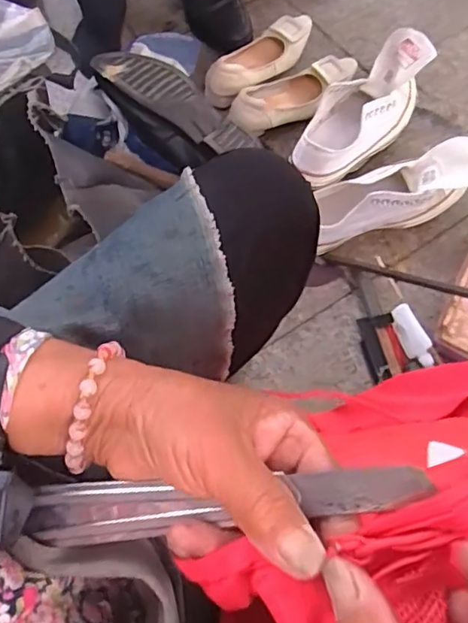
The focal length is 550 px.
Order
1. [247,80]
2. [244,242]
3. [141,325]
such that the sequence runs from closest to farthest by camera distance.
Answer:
[141,325], [244,242], [247,80]

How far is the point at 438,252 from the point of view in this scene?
807 millimetres

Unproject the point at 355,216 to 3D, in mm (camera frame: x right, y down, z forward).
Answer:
(164, -133, 753)

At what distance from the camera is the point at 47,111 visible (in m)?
0.625

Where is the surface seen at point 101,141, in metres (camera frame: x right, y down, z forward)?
(-0.189, -0.243, 0.752)

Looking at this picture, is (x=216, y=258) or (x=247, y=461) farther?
(x=216, y=258)

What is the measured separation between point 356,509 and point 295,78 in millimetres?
790

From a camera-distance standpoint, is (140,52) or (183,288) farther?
(140,52)

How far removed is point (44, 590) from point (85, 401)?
86 millimetres

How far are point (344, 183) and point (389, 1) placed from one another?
1.498ft

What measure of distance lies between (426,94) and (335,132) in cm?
20.3

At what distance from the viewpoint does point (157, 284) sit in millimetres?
356

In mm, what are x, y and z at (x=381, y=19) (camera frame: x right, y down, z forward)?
(272, -541, 973)

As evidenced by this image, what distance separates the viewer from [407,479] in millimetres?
236

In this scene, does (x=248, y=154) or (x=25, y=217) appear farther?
(x=25, y=217)

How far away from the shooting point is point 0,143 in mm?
593

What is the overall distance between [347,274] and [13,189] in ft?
1.514

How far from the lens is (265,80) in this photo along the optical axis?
87.7 cm

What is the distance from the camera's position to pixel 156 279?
1.172 feet

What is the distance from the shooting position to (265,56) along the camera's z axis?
90.7cm

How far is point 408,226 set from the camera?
0.810 metres

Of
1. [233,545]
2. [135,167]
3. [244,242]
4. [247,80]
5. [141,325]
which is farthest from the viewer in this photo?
[247,80]

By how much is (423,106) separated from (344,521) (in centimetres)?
80.9
